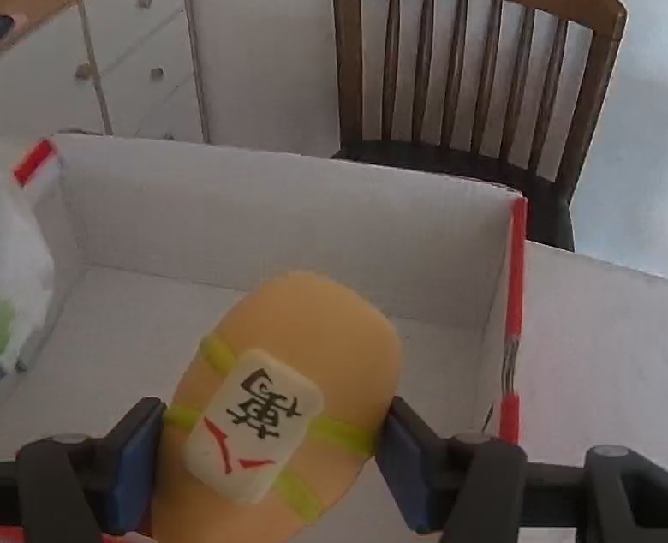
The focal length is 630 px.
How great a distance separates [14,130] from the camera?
0.714m

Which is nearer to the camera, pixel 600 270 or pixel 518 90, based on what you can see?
pixel 600 270

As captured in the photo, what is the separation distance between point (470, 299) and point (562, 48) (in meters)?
0.699

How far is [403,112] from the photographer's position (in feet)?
3.536

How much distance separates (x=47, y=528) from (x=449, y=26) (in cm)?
101.9

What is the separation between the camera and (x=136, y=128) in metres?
1.005

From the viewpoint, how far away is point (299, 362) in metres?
0.121

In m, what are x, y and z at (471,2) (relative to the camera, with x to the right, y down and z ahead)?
(0.224, -0.420, 0.930)

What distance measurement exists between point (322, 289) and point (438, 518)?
5.3 centimetres

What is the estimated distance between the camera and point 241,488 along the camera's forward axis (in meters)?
0.113

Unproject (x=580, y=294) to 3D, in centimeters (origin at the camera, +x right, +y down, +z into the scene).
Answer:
(16.8, 1.6, 41.3)

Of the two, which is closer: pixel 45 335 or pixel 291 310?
pixel 291 310

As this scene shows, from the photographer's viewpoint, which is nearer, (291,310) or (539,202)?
(291,310)

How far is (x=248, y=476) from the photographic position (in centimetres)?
11.4

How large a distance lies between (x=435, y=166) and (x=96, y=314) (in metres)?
0.768

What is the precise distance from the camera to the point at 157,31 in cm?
98.3

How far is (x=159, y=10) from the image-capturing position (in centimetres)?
97.5

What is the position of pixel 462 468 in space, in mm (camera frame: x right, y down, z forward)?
(21, 32, 100)

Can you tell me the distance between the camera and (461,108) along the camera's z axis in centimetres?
104.9

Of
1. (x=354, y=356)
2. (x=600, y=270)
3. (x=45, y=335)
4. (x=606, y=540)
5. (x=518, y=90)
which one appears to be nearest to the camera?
(x=606, y=540)

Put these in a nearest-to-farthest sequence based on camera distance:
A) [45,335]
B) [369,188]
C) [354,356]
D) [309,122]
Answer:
[354,356] → [369,188] → [45,335] → [309,122]

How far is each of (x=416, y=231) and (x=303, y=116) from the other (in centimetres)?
89.4

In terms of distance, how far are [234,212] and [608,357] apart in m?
0.248
